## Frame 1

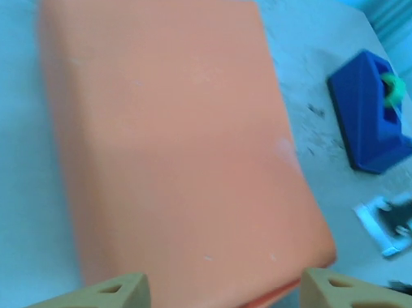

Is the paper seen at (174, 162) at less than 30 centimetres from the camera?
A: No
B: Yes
B
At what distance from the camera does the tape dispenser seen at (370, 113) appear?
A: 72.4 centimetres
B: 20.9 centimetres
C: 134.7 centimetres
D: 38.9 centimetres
D
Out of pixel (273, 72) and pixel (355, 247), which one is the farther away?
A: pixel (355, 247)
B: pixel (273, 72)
A
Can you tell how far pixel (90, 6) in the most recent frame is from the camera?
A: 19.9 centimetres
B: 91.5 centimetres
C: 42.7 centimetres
A
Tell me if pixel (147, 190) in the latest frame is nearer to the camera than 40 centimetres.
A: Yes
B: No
A
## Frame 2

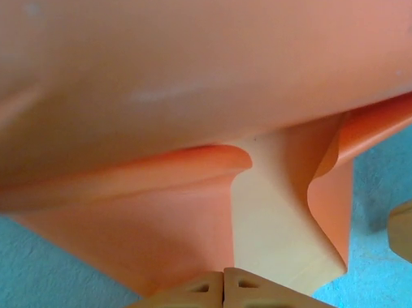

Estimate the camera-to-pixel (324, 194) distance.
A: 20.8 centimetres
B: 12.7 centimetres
B
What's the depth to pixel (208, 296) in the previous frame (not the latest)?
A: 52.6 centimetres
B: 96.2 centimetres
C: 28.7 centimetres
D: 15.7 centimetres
D
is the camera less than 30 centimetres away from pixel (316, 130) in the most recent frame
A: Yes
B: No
A
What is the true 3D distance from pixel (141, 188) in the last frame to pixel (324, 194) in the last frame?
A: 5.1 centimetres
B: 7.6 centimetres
B
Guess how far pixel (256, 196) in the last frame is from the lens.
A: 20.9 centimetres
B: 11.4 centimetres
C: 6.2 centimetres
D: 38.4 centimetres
B
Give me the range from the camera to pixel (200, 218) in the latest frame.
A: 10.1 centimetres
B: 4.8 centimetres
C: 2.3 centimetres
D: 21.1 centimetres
A
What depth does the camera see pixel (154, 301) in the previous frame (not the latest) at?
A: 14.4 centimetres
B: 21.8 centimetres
A
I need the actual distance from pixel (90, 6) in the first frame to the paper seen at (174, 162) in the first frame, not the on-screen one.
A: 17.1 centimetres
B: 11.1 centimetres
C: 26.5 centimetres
B
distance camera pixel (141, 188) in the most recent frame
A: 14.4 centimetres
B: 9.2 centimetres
B
